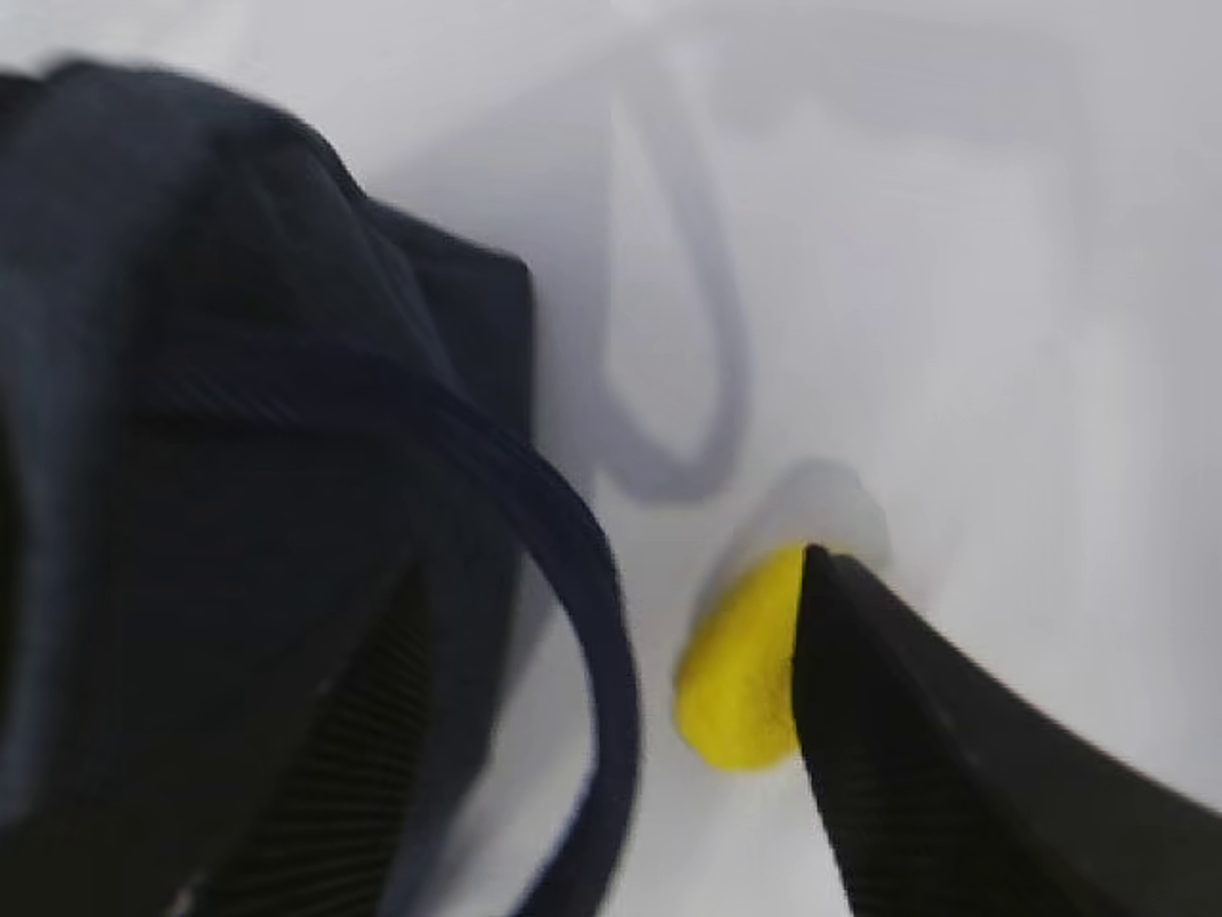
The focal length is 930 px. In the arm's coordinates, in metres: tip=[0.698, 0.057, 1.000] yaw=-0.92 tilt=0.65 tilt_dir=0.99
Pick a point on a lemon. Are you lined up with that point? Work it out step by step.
Lemon: pixel (736, 671)
Spot straight below the gripper: (736, 601)
Gap right in the picture ≈ 0.000 m
Gap up in the picture ≈ -0.019 m
Picture right, in the arm's axes = (cos(yaw), sin(yaw)) = (cos(-0.92), sin(-0.92)) = (0.606, -0.796)
Picture up, in the arm's axes = (-sin(yaw), cos(yaw)) = (0.796, 0.606)
Move = gap right × picture right + gap up × picture up = 0.000 × (0.606, -0.796) + (-0.019) × (0.796, 0.606) = (-0.015, -0.012) m
New position = tip + move = (0.698, 0.057) + (-0.015, -0.012) = (0.683, 0.045) m
Length of the move = √((-0.015)² + (-0.012)²) = 0.019 m
Lined up (within 0.02 m)? 0.019 < 0.02, so yes
